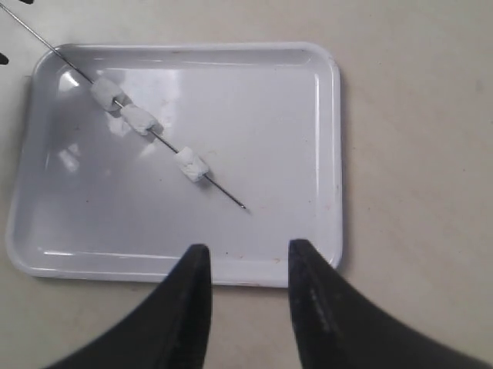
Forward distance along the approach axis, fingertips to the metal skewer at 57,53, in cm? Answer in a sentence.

The metal skewer at 57,53 lies ahead of the gripper tips, along the gripper axis, by 25.1 cm.

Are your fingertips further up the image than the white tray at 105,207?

No.

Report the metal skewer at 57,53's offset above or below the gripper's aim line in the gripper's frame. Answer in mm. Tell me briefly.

Shift 51 mm up.

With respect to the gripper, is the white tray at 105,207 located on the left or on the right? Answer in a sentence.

From the hand's current position, the white tray at 105,207 is to the left.

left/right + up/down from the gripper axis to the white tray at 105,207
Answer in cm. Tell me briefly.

It's 11.3 cm left and 6.4 cm down.

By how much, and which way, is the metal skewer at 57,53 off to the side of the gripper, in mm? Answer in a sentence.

The left/right gap between the gripper fingers and the metal skewer at 57,53 measures 163 mm left.

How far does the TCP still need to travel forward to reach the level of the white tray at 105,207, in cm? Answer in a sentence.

The gripper's remaining advance to be level with the white tray at 105,207 is 18.0 cm.

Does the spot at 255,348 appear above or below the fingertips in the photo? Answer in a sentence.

The spot at 255,348 appears below the fingertips in the photo.

